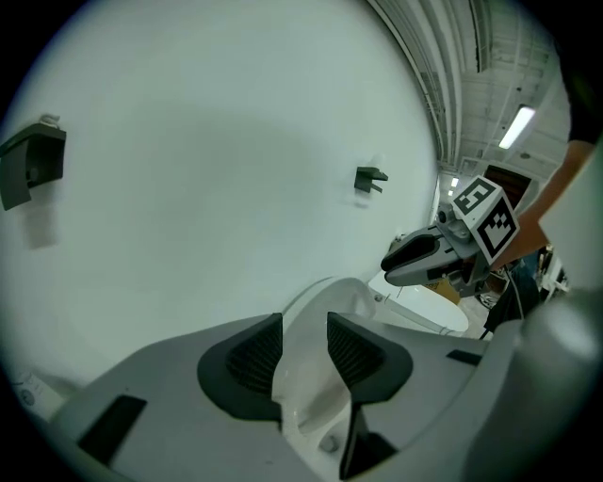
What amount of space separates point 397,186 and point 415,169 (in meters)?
0.689

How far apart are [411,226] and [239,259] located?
2.206m

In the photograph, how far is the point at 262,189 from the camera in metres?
0.372

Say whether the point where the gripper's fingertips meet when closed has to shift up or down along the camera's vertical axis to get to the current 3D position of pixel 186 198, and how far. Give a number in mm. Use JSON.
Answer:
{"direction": "up", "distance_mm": 156}

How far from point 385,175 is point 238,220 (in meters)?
0.676

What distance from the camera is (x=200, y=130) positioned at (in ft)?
0.735

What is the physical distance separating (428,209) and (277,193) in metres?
3.888

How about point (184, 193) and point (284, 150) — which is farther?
point (284, 150)

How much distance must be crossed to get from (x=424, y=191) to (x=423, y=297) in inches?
82.44

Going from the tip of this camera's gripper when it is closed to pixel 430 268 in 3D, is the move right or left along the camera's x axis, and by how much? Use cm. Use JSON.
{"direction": "right", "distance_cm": 14.2}

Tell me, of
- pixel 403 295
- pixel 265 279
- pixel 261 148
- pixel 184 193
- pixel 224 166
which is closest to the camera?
pixel 184 193

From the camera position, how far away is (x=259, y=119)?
0.290 meters

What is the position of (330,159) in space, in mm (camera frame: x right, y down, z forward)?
(98, -314, 482)

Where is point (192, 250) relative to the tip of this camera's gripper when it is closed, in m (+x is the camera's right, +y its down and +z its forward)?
(-0.287, -0.035, 0.196)

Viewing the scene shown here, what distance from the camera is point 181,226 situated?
0.273 m

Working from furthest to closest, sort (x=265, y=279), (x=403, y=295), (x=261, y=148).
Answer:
1. (x=403, y=295)
2. (x=265, y=279)
3. (x=261, y=148)

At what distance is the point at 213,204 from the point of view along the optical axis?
307 mm

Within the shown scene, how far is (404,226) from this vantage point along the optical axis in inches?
58.18

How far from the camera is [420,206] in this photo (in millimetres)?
1923

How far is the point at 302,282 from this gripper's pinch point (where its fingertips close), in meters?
0.528

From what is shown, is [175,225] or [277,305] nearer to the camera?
[175,225]

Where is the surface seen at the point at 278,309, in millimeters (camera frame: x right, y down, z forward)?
(-109, 284, 578)

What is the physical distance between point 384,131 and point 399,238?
104.0 centimetres

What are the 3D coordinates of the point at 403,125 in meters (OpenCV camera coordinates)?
(0.785, -0.931, 0.792)

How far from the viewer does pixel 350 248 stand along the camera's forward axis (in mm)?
784

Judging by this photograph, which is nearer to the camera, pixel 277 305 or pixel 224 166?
pixel 224 166

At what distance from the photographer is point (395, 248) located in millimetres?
232
